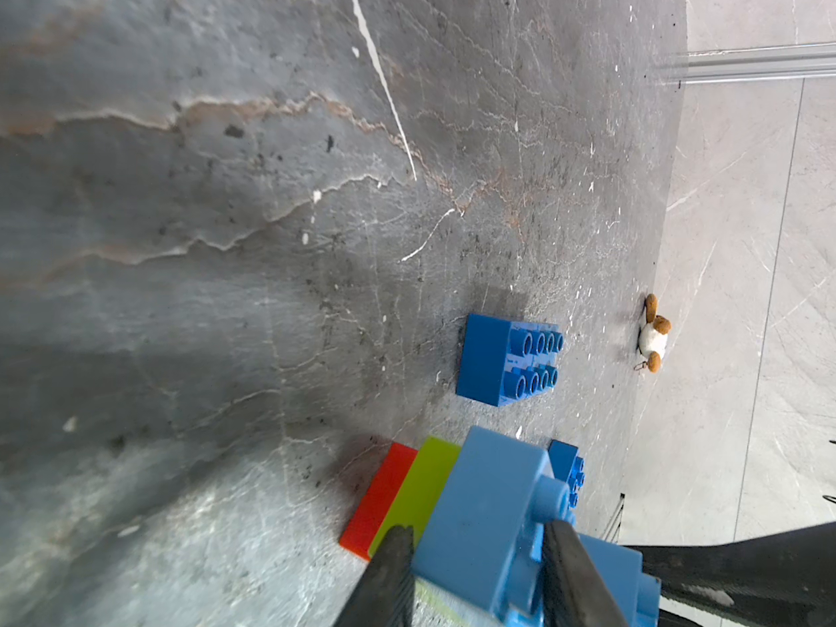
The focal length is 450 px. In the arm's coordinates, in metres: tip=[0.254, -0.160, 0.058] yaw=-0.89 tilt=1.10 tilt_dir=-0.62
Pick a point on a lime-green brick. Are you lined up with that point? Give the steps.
Lime-green brick: at (414, 510)
Spot straight below the gripper: (476, 553)
Offset right in the picture ≈ 0.007 m, ignoring height (the point only appears left of the landing spot because of the viewpoint)
Offset up in the picture ≈ -0.003 m
Picture right, in the arm's axes = (cos(yaw), sin(yaw)) = (cos(-0.89), sin(-0.89)) = (0.629, -0.777)
Picture up, in the arm's axes = (-sin(yaw), cos(yaw)) = (0.777, 0.629)
Move = offset right × picture right + offset up × picture up = 0.007 × (0.629, -0.777) + (-0.003) × (0.777, 0.629) = (0.002, -0.007) m
Target = tip + move = (0.254, -0.160) + (0.002, -0.007) = (0.256, -0.167) m
Length of the move = √(0.002² + (-0.007)²) = 0.007 m
Lined up (within 0.02 m)? 0.007 < 0.02, so yes
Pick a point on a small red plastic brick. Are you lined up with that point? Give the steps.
Small red plastic brick: at (361, 532)
Spot straight below the gripper: (476, 553)
Offset right in the picture ≈ 0.011 m, ignoring height (the point only appears left of the landing spot because of the viewpoint)
Offset up in the picture ≈ -0.019 m, ignoring height (the point only appears above the landing spot because of the viewpoint)
Picture right, in the arm's axes = (cos(yaw), sin(yaw)) = (cos(-0.89), sin(-0.89)) = (0.629, -0.777)
Picture up, in the arm's axes = (-sin(yaw), cos(yaw)) = (0.777, 0.629)
Move = offset right × picture right + offset up × picture up = 0.011 × (0.629, -0.777) + (-0.019) × (0.777, 0.629) = (-0.008, -0.020) m
Target = tip + move = (0.254, -0.160) + (-0.008, -0.020) = (0.246, -0.180) m
Length of the move = √((-0.008)² + (-0.020)²) = 0.022 m
Lined up (within 0.02 m)? 0.022 ≥ 0.02, so no
